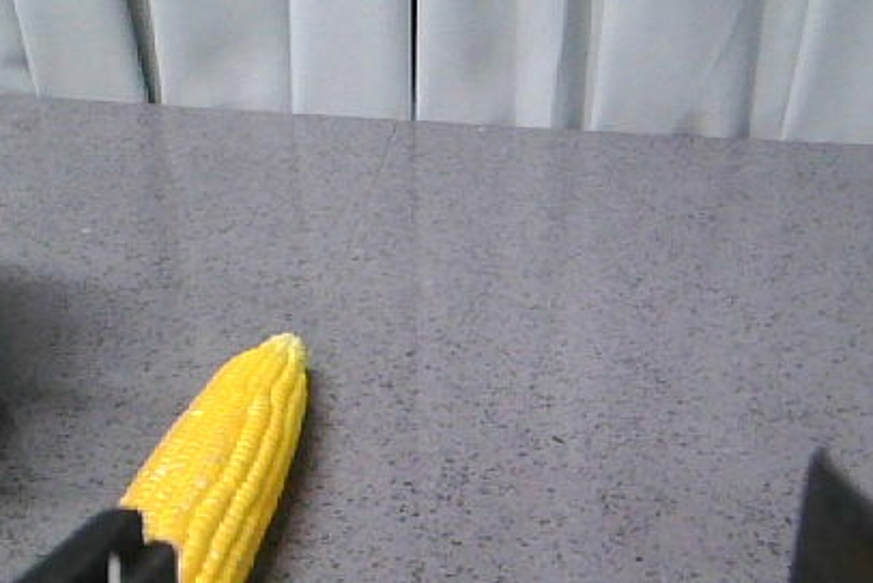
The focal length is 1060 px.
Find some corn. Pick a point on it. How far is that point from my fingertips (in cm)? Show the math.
Where the fingertips would meet: at (484, 575), depth ≈ 11.7 cm
Corn: at (203, 493), depth ≈ 36.5 cm
Ahead = object depth - fingertip depth = 36.5 - 11.7 = 24.8 cm
Right of the fingertips ≈ -9.0 cm
Down from the fingertips ≈ 4.0 cm
Distance = √(ahead² + right² + down²) = √(24.8² + (-9.0)² + 4.0²) = 26.7 cm
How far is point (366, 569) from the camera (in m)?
0.40
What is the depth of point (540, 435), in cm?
46.8
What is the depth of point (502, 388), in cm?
49.7
